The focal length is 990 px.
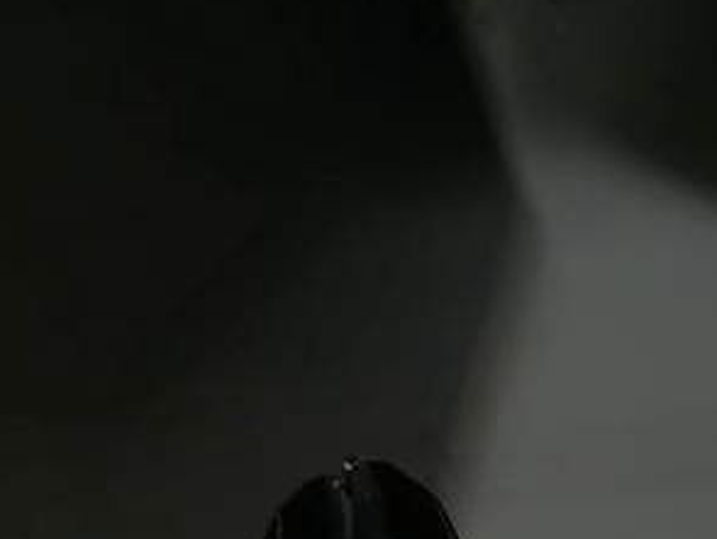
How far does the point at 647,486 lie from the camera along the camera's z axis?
2.998 feet

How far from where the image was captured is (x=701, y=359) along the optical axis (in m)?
0.965

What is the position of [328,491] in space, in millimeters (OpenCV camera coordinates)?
(-3, 22, 98)

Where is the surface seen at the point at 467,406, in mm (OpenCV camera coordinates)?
(100, 129, 931)

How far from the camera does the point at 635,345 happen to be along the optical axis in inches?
39.13

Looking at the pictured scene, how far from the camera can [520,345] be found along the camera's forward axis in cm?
103.7

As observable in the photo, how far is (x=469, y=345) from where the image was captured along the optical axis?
897 mm

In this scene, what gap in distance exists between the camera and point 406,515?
93mm

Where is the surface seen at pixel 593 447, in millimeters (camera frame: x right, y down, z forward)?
(222, 171, 951)

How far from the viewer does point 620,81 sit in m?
1.028

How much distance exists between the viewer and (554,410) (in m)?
0.987

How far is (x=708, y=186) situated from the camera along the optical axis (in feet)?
3.471
